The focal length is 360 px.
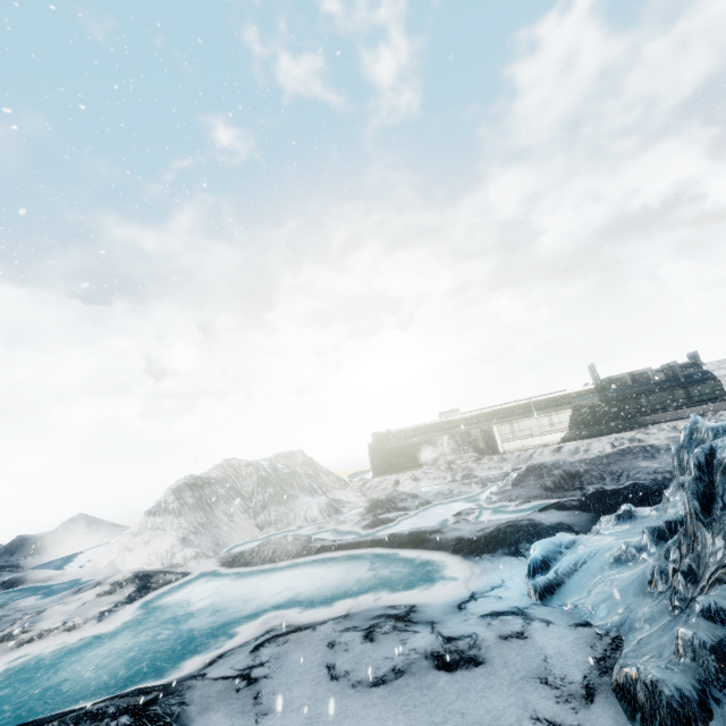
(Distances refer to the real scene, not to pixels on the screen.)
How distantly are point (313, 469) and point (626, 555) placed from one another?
105 ft

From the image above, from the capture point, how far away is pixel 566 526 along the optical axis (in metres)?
12.5

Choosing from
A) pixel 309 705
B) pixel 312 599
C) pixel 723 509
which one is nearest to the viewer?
pixel 723 509

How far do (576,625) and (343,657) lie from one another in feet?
15.7

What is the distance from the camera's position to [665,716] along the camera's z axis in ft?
14.5

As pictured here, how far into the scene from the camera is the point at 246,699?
7.33m

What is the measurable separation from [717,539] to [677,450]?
17.1 feet

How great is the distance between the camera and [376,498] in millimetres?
24828

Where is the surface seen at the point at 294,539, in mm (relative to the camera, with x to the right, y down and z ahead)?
(-3619, 9301, 19141)

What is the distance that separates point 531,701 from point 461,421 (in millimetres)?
35490

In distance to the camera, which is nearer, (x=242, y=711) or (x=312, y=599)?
(x=242, y=711)

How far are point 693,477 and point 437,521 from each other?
15537mm

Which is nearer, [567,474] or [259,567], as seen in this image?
[259,567]

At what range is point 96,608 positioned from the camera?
1552 cm

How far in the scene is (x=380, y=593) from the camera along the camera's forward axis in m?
11.7

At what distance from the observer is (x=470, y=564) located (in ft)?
39.9

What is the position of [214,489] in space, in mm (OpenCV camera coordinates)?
(-11999, 10252, 29422)

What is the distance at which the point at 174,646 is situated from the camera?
11.5 meters

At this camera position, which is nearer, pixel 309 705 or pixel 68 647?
pixel 309 705

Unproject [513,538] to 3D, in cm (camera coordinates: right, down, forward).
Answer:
(516, 602, 1247)

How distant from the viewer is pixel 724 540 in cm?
535

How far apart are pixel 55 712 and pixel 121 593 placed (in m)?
8.72

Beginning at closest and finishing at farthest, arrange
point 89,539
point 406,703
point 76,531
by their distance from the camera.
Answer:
point 406,703
point 89,539
point 76,531
